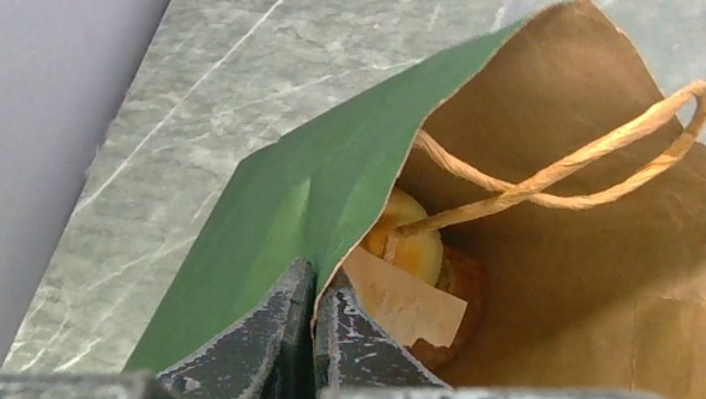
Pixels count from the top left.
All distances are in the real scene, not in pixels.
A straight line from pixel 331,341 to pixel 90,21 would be 459 millimetres long.
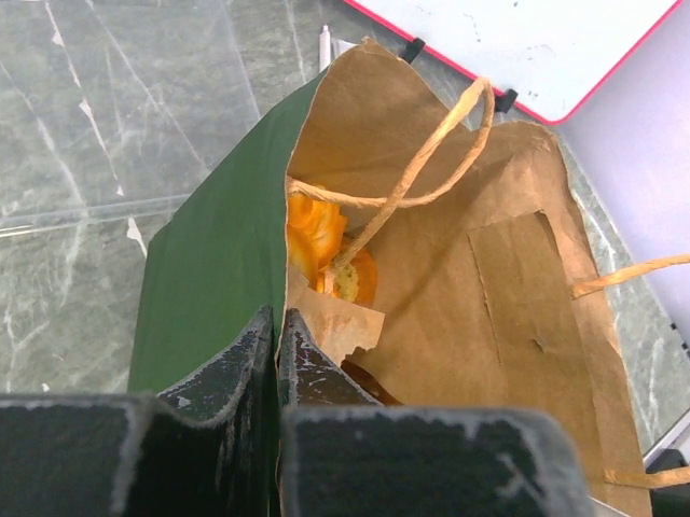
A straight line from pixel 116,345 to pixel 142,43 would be 291 millimetres long.
